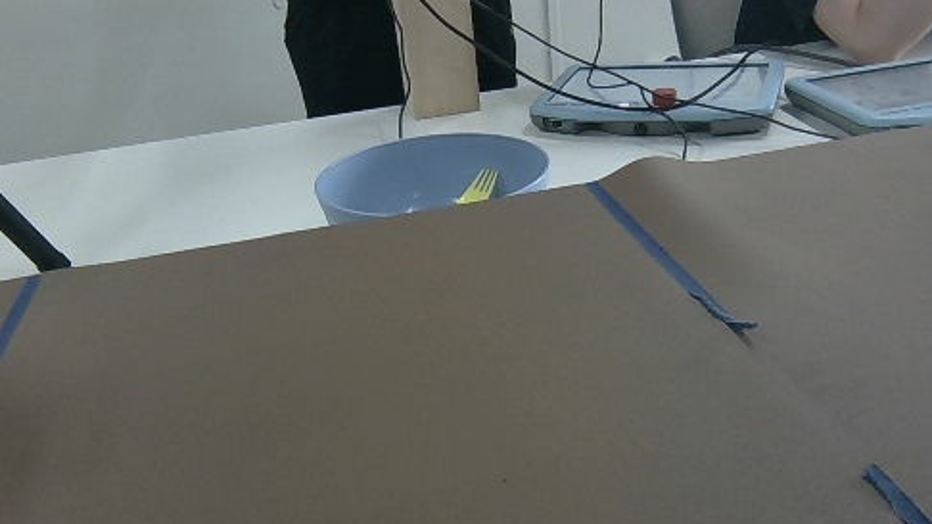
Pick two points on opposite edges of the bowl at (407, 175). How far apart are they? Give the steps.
Real size ≈ 19.6 cm
Edge pixels: (315, 191), (544, 153)
Size in pixels = √((544 - 315)² + (191 - 153)²) = 232 px
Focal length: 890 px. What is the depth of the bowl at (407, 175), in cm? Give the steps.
Distance from the camera = focal length · real size / size in pixels = 890 · 19.6 / 232 = 75.2 cm
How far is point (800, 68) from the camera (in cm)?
120.5
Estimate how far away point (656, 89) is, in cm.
104.8
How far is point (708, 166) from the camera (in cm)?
66.7
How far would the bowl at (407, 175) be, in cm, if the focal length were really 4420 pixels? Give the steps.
Distance from the camera = focal length · real size / size in pixels = 4420 · 19.6 / 232 = 373.4 cm
